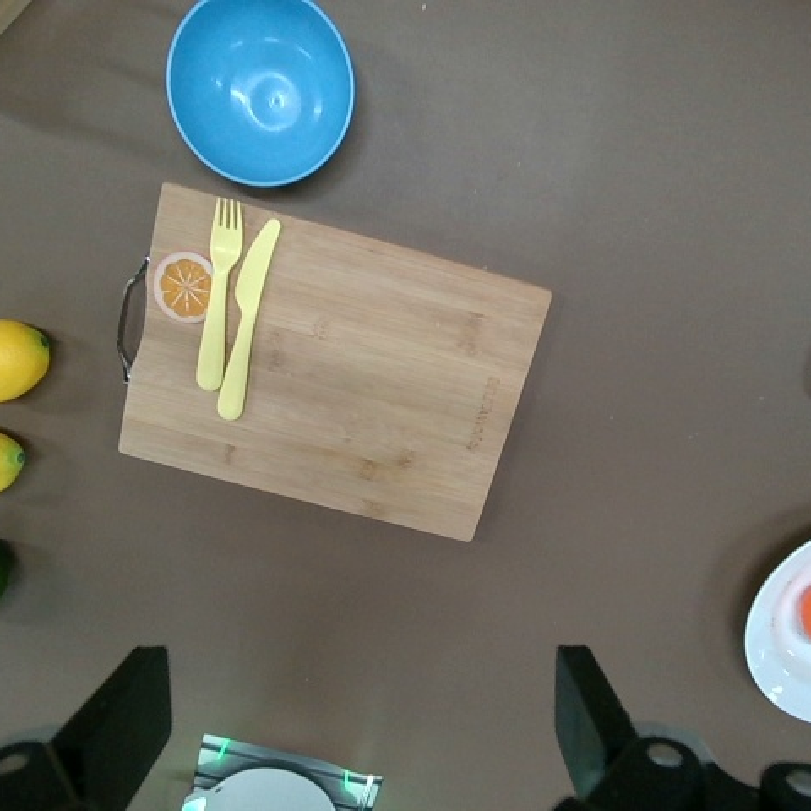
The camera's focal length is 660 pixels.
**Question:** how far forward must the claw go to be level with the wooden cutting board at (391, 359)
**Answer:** About 40.0 cm.

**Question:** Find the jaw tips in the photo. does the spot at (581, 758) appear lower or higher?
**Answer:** Lower.

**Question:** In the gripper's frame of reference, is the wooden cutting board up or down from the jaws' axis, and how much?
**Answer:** 7.3 cm up.

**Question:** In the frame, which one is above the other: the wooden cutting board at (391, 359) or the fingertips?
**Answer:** The wooden cutting board at (391, 359).

